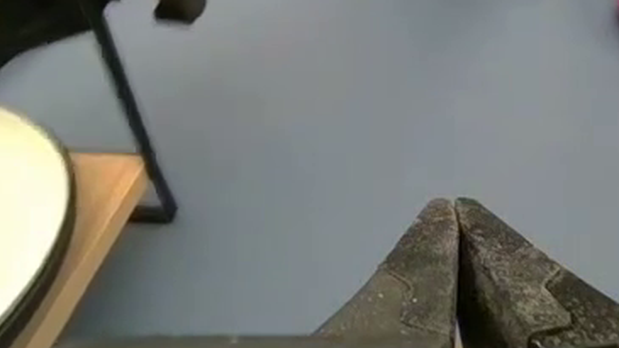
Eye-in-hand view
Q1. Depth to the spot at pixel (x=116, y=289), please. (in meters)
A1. 0.297 meters

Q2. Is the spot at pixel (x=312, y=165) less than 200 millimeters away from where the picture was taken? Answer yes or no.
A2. No

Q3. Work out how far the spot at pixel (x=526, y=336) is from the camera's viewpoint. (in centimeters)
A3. 5.8 centimeters

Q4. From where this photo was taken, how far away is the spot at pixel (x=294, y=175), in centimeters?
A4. 34.5 centimeters

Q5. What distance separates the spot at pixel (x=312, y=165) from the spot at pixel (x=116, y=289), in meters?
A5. 0.128 meters

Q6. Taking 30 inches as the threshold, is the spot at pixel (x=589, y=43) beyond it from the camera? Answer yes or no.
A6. No

